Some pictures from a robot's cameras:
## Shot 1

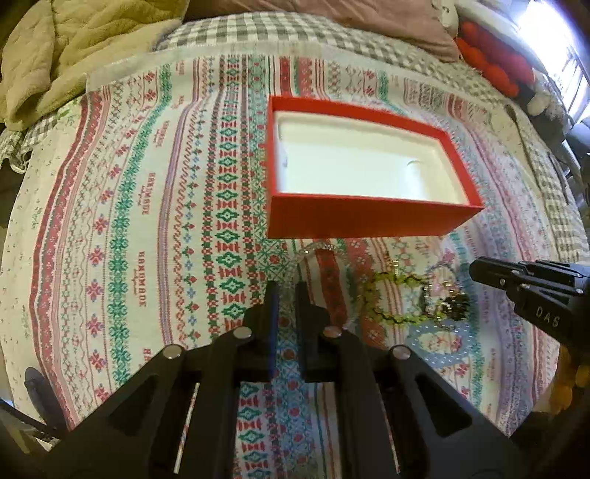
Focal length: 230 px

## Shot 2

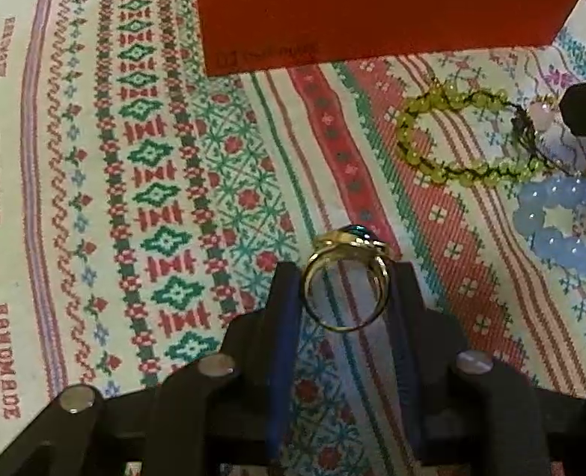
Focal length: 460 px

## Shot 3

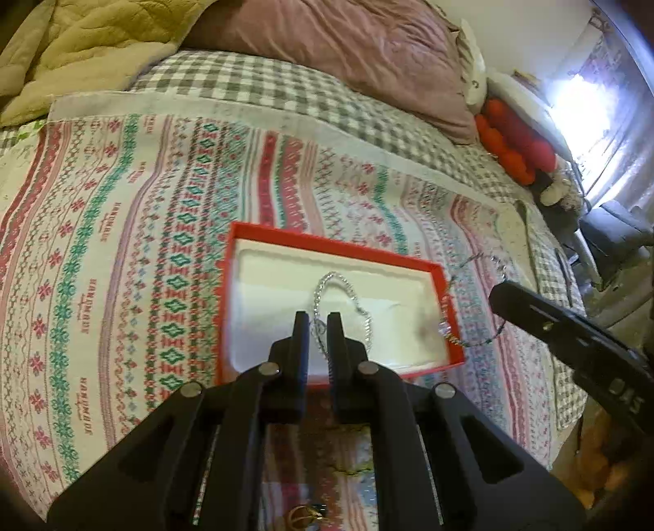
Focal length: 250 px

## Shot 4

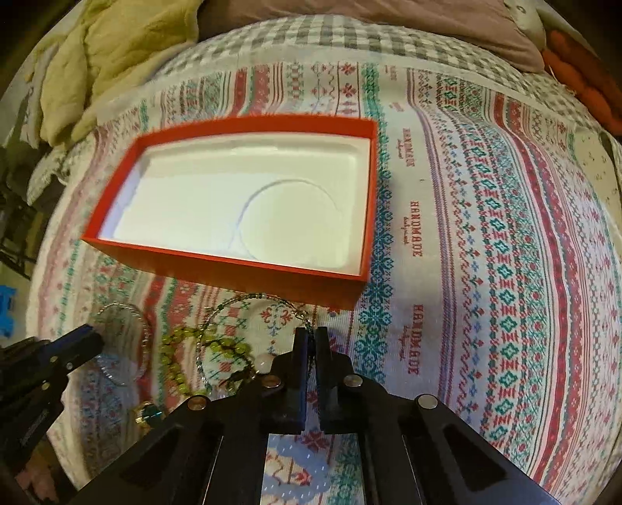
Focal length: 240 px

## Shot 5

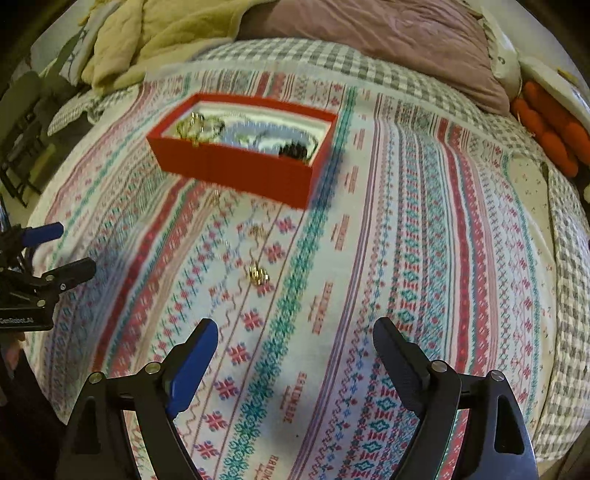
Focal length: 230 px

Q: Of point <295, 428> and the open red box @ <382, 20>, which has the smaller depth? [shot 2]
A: Point <295, 428>.
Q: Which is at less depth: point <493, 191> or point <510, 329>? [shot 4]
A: It looks like point <510, 329> is nearer.
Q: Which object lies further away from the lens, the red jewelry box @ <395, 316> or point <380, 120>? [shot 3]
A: Point <380, 120> is more distant.
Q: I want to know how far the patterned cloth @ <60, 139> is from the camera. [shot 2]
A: I'd say 16.0 centimeters.
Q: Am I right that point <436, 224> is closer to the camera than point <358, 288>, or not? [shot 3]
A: nope
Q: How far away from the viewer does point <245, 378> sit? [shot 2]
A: The depth is 7.8 centimeters.
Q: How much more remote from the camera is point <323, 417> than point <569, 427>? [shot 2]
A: 6.9 centimeters more distance.
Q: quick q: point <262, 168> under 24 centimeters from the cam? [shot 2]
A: yep
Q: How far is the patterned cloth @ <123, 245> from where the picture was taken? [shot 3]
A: Somewhere near 14.9 centimeters.
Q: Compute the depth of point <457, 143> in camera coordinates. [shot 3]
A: The depth is 61.0 centimeters.
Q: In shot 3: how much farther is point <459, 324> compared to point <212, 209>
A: Roughly 5.4 centimeters farther from the camera.
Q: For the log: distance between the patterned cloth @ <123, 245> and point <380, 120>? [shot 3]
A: My estimate is 39.3 centimeters.
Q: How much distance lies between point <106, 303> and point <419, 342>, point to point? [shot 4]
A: About 21.2 centimeters apart.
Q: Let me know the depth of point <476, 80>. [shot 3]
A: Approximately 53.7 centimeters.
